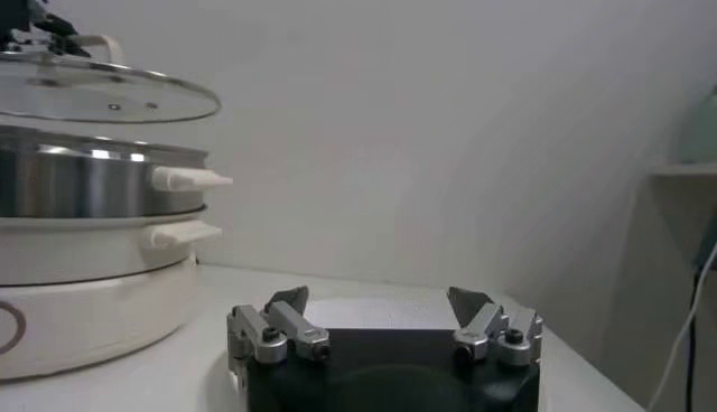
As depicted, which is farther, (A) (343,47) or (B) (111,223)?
(A) (343,47)

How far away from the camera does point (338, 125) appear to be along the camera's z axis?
2.359ft

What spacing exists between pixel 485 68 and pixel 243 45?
0.465 meters

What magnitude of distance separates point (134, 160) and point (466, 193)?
56.7 cm

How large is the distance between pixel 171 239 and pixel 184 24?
1.781ft

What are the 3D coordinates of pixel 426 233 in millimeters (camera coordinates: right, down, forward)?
(126, 46, 737)

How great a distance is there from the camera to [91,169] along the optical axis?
1.045 ft

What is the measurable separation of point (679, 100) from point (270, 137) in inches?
31.24

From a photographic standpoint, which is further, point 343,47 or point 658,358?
point 658,358

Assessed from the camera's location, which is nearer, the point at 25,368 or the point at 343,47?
the point at 25,368

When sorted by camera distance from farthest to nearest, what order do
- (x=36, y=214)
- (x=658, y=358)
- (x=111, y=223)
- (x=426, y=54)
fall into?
(x=658, y=358) → (x=426, y=54) → (x=111, y=223) → (x=36, y=214)

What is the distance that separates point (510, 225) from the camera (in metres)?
0.737

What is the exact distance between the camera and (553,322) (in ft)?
2.495

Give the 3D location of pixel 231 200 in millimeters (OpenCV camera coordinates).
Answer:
(-259, -19, 732)

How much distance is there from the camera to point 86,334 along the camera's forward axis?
0.333m

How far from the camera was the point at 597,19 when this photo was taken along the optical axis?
0.694m

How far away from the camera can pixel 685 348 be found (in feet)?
2.180

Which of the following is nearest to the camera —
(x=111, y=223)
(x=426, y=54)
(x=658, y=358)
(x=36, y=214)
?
(x=36, y=214)

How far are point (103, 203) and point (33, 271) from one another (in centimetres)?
7.5

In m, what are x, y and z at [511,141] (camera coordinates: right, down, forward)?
(0.289, -0.134, 0.719)

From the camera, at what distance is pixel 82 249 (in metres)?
0.323

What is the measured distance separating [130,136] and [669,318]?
45.48 inches

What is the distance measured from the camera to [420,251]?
740mm
